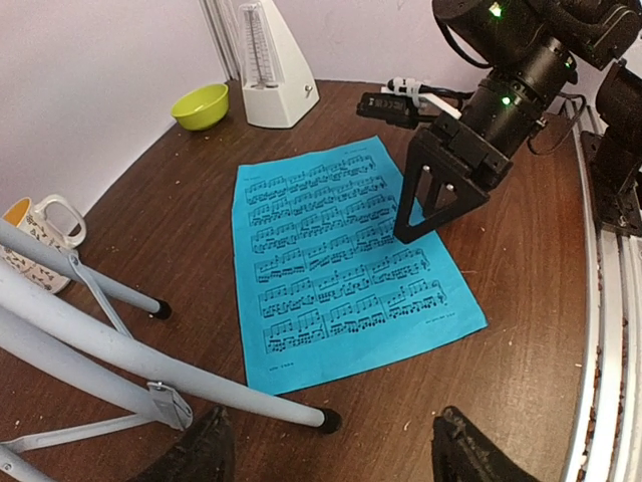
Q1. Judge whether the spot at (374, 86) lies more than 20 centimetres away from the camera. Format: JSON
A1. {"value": true}

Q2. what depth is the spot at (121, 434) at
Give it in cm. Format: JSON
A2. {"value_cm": 24.9}

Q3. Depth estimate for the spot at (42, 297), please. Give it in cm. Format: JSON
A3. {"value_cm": 8.6}

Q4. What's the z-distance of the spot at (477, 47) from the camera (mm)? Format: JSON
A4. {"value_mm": 188}

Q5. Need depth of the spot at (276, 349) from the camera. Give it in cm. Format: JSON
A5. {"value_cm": 28.4}

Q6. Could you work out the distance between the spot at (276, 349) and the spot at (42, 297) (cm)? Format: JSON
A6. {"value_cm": 21.6}

